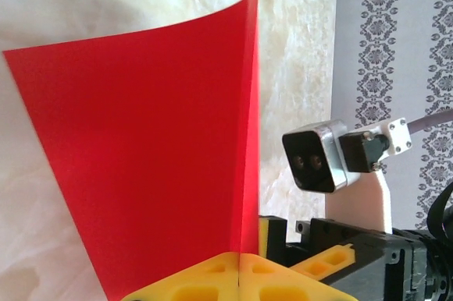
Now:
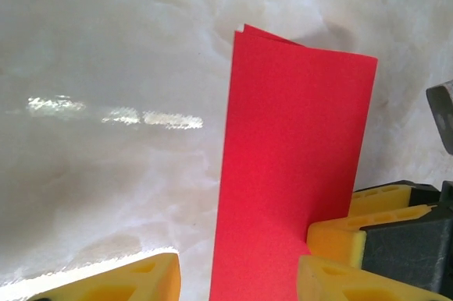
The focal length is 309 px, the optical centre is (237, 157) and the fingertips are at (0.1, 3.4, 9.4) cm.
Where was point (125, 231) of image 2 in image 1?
[21, 263]
